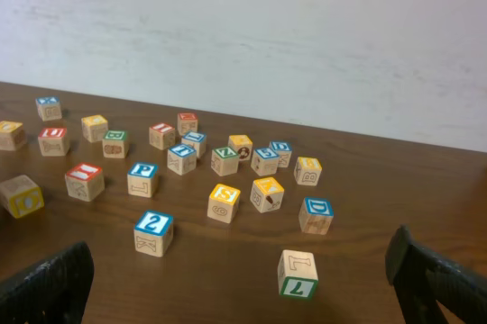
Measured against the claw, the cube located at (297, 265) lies right.
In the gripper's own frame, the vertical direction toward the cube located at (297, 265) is down.
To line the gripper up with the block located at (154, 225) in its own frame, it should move 8 cm left and 10 cm down.
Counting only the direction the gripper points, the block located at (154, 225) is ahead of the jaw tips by 16 cm.
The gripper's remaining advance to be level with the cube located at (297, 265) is 13 cm.
